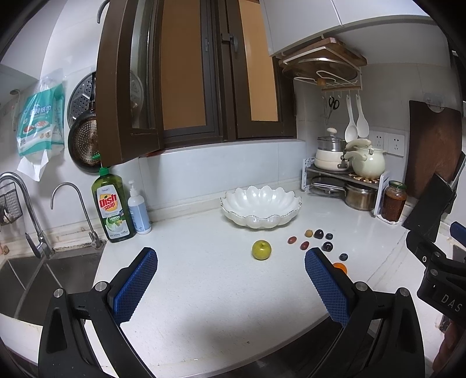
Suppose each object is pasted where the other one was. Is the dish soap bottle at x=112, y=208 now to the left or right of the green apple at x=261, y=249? right
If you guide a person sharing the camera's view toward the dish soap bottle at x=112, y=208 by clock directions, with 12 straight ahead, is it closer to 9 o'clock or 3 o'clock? 9 o'clock
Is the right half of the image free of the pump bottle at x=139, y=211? yes
